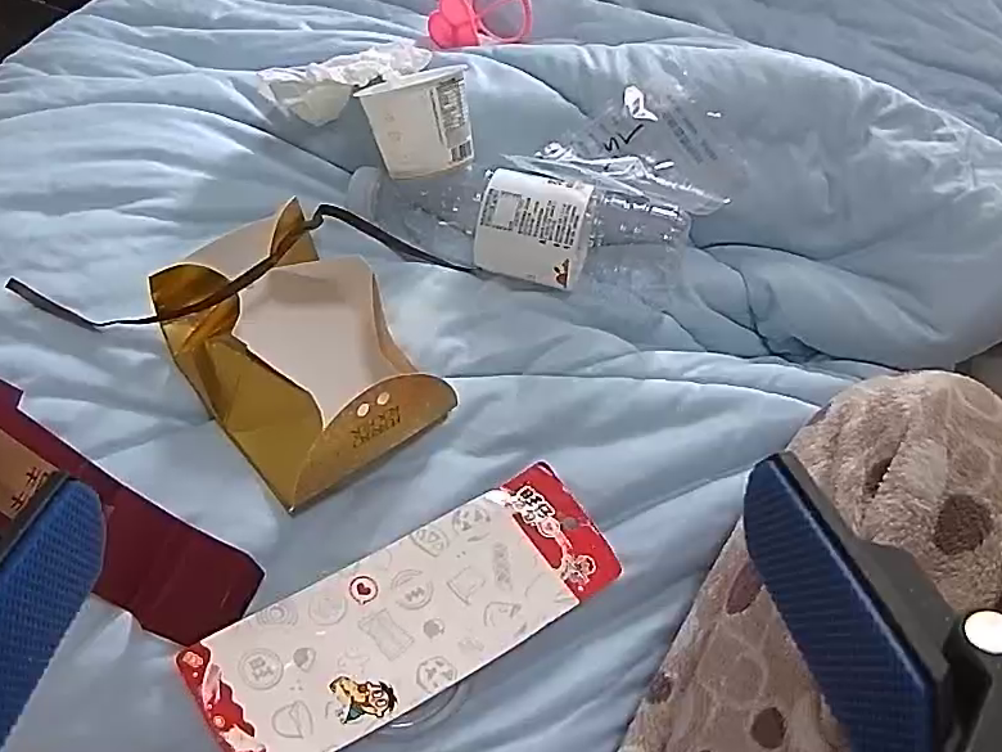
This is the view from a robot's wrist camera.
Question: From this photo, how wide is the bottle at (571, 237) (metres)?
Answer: About 0.061 metres, judging by the image.

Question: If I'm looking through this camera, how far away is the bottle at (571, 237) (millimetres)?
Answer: Looks like 432 millimetres.

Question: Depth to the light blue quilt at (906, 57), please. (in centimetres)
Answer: It's 54.1 centimetres away.

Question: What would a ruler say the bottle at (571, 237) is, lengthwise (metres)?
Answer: Around 0.213 metres long.

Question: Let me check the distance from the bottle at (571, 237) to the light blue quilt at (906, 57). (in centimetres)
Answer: My estimate is 36.0 centimetres.

